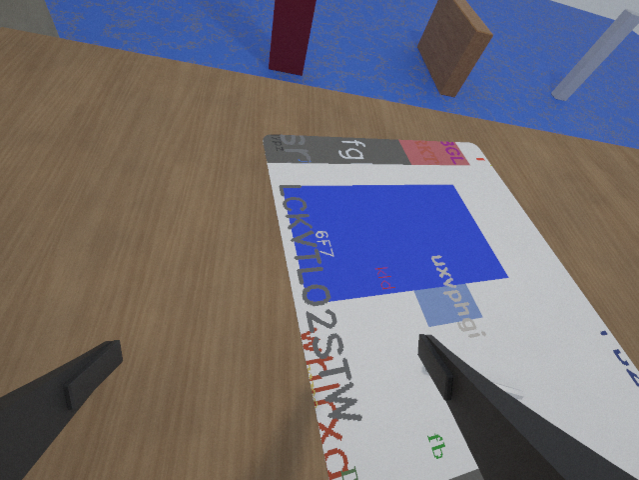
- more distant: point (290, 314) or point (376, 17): Point (376, 17).
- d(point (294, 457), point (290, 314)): 6.6 centimetres.
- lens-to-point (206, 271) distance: 17.7 centimetres.
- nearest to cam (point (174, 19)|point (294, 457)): Point (294, 457).
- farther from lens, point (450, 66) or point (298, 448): Point (450, 66).
